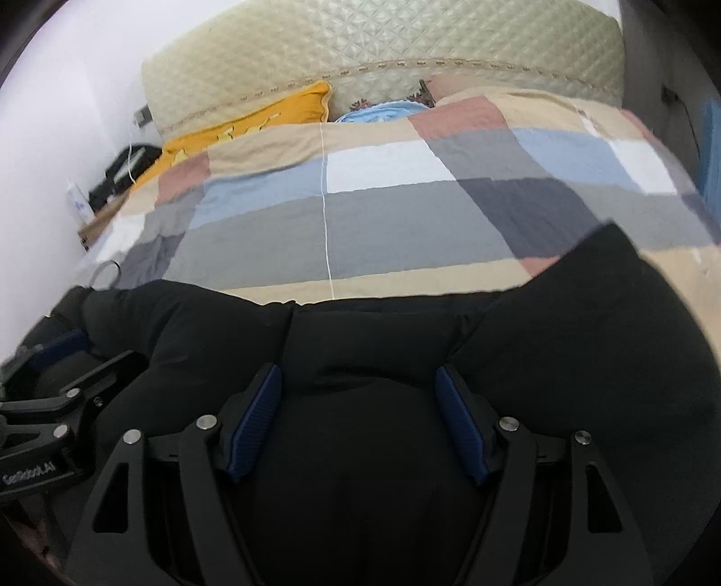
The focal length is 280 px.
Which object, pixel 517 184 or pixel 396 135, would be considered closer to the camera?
pixel 517 184

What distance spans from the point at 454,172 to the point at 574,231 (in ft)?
0.630

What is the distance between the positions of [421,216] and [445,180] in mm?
95

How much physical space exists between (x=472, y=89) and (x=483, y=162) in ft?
0.977

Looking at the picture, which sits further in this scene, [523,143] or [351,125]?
[351,125]

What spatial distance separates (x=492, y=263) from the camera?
24.8 centimetres

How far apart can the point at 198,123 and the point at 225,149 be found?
0.460 metres

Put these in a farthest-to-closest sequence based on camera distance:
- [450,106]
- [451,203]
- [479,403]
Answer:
1. [450,106]
2. [451,203]
3. [479,403]

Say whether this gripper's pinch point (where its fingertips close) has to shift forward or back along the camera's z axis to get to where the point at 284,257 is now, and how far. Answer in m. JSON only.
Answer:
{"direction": "forward", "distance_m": 0.173}

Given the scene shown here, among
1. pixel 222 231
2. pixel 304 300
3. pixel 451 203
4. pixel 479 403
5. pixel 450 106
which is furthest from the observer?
pixel 450 106

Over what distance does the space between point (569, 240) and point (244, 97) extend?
3.038 feet

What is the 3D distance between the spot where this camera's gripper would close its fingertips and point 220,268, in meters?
0.264

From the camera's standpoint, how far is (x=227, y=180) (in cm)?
47.7

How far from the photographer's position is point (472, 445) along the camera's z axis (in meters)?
0.073

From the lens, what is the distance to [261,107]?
24.92 inches

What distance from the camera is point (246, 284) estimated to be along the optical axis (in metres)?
0.287

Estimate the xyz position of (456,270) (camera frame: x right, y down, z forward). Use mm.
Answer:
(93, -25, 250)

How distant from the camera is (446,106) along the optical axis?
18.70 inches

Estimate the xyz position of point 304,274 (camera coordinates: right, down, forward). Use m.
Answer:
(-0.054, -0.023, 0.279)

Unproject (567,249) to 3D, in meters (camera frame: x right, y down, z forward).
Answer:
(0.234, -0.054, 0.242)

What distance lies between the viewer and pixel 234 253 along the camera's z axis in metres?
0.330

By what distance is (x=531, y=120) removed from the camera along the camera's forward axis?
0.389 metres

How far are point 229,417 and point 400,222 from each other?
0.900ft

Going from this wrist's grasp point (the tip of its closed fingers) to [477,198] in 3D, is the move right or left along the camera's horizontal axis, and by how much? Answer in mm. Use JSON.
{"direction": "right", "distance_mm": 152}

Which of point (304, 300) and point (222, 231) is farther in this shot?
point (222, 231)

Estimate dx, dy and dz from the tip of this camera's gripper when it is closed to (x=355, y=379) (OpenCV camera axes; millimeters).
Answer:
(-2, 0, -9)

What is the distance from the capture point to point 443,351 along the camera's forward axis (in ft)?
0.415
